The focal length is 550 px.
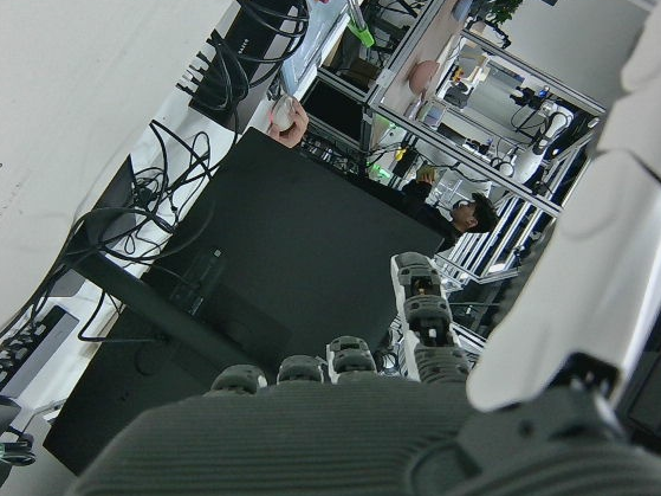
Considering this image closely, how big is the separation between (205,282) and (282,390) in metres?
0.652

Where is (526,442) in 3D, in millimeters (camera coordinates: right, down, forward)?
(26, 26, 74)

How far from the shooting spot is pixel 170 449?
0.272ft

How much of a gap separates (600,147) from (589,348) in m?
0.030

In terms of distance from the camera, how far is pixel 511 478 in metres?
0.070

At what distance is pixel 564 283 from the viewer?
0.080 metres

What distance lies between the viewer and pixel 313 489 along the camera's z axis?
7.7 cm

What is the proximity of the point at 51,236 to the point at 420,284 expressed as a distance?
43.9 centimetres

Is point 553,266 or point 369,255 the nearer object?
point 553,266

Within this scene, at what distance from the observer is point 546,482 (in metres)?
0.068

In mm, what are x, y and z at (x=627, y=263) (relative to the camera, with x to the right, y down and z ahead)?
(40, 2, 76)

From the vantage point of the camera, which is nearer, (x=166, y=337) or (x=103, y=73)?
(x=103, y=73)

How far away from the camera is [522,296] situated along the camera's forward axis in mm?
87

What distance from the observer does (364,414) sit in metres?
0.091

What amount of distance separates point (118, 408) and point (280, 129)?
66.5 cm

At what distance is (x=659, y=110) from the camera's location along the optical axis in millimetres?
78

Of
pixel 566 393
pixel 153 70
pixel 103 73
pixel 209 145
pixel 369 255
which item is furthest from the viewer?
pixel 209 145

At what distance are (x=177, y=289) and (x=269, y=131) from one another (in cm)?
54.5

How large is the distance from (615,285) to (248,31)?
0.790 meters

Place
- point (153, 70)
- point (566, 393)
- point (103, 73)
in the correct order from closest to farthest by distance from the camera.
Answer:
1. point (566, 393)
2. point (103, 73)
3. point (153, 70)

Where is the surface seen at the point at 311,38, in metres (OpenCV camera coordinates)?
(-0.036, -0.392, 1.023)

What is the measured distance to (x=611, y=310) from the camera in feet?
0.248

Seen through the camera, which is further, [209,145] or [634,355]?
[209,145]
